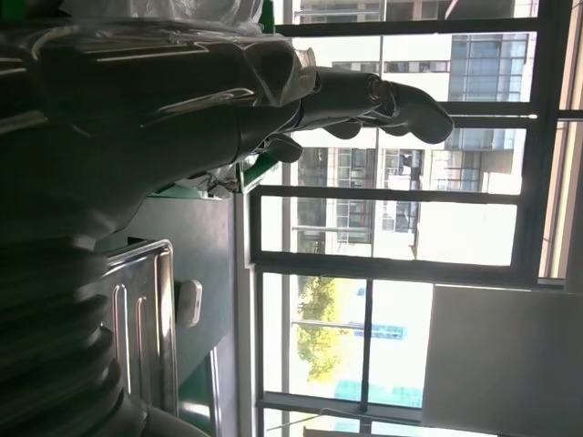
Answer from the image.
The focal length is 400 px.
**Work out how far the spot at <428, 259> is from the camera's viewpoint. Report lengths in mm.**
2799mm.

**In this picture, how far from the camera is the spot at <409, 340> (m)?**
3.018m.

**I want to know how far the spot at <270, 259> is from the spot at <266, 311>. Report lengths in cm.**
50.5cm.

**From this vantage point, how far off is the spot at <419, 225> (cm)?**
278.5cm.

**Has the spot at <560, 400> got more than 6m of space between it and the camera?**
No.

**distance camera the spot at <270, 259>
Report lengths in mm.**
3140mm.

